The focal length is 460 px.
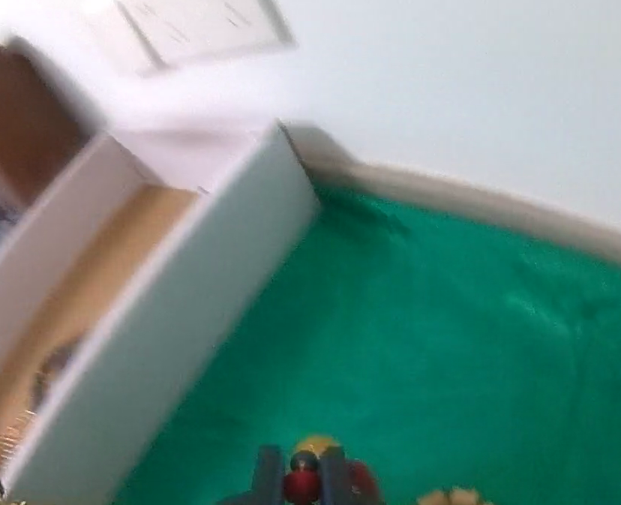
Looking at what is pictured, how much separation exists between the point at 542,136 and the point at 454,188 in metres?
0.094

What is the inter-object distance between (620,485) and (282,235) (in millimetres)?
331

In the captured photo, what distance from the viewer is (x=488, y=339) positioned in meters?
0.298

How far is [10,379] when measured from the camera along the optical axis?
0.473 metres

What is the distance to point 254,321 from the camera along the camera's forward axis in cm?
38.6

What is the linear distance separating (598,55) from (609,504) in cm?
24.8

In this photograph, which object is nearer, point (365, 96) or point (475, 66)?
point (475, 66)

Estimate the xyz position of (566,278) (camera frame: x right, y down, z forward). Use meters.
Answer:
(0.172, 0.011, 0.276)

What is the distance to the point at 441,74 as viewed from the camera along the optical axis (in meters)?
0.262

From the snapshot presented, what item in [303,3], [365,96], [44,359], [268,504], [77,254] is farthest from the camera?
[77,254]

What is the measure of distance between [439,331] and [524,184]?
12.0 centimetres

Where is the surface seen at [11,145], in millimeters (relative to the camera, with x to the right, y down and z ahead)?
(-455, -186, 594)

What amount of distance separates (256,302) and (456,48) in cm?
26.4

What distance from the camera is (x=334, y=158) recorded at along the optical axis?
1.298ft

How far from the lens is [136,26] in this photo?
1.240 feet

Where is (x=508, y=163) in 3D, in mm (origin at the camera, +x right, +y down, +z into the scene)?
(129, -62, 281)

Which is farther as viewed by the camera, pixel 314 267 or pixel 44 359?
pixel 44 359

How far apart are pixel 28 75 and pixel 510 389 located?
0.752m

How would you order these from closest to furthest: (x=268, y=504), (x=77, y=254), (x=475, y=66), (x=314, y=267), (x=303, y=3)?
(x=268, y=504), (x=475, y=66), (x=303, y=3), (x=314, y=267), (x=77, y=254)

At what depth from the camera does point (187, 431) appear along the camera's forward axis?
0.340 metres

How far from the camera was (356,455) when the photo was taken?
0.281 m

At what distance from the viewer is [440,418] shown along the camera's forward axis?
0.277 metres
